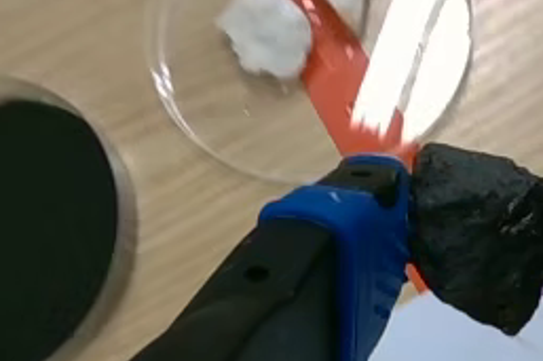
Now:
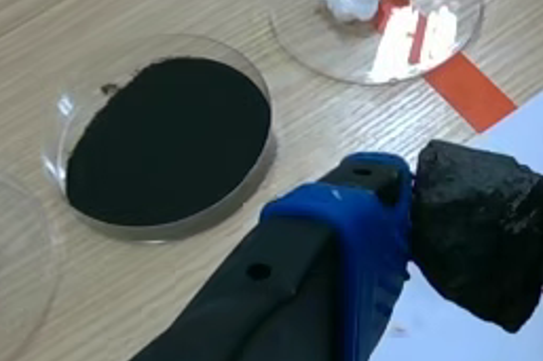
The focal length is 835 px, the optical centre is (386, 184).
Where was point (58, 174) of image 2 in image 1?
out of view
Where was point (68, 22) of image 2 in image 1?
out of view
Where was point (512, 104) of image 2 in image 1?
hidden
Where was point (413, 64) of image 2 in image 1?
hidden
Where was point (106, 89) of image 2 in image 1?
out of view
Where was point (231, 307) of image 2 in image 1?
on the gripper
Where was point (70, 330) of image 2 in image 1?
out of view
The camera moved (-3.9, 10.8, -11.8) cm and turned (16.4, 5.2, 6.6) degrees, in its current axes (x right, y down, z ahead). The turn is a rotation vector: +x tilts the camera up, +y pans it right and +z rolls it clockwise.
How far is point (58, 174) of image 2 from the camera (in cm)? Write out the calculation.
Match in image 1: out of view, so can't triangulate
Depth ≈ 31.9 cm
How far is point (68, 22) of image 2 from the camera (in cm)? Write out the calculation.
Match in image 1: out of view, so can't triangulate
Depth ≈ 35.7 cm
